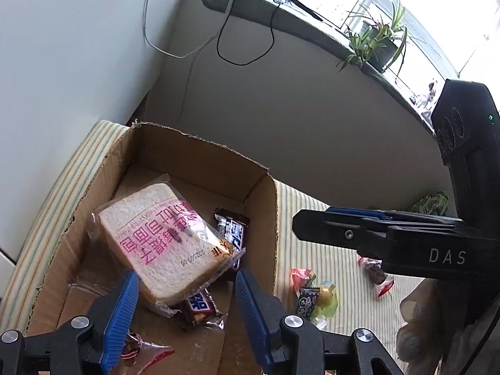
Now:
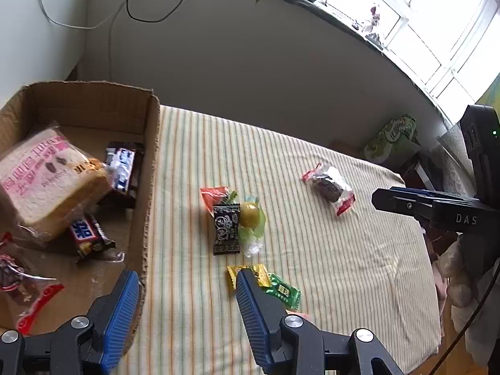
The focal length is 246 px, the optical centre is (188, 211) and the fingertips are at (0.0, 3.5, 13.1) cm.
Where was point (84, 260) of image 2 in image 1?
[193, 327]
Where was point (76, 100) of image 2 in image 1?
[188, 154]
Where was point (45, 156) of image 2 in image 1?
[174, 225]
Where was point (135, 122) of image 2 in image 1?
[240, 190]
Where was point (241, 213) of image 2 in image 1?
[319, 295]
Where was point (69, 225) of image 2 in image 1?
[187, 297]
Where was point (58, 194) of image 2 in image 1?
[188, 271]
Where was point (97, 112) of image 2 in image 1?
[206, 172]
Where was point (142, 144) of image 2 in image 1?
[247, 217]
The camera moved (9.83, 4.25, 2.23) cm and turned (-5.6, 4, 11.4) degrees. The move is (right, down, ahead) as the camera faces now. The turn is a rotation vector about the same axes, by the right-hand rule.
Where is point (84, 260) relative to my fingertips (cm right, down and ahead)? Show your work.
In image 1: (193, 327)
Lens distortion: too large to triangulate
Depth by eye ≈ 20.3 cm
Right of the camera ≈ -9.3 cm
Down from the camera ≈ 4.4 cm
From the fingertips = (right, down, depth) - fingertips = (-9.3, 4.4, 20.3) - (0.0, 3.5, 13.1) = (-9.3, 0.9, 7.2) cm
Between the fingers? no
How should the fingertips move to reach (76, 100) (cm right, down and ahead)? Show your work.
In image 1: (188, 154)
Lens distortion: too large to triangulate
Depth by eye ≈ 25.3 cm
Right of the camera ≈ -13.4 cm
Down from the camera ≈ -13.3 cm
From the fingertips = (right, down, depth) - fingertips = (-13.4, -13.3, 25.3) - (0.0, 3.5, 13.1) = (-13.4, -16.8, 12.2) cm
Between the fingers? no
